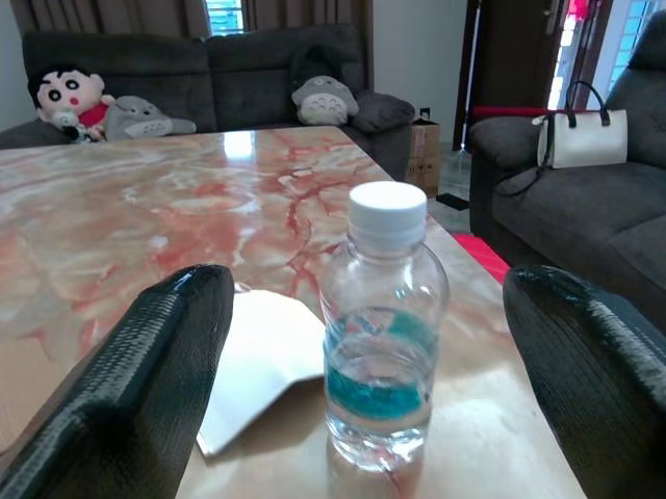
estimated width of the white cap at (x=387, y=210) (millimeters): 27
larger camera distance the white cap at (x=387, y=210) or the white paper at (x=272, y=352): white paper
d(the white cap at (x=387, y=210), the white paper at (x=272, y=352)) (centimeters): 12.6
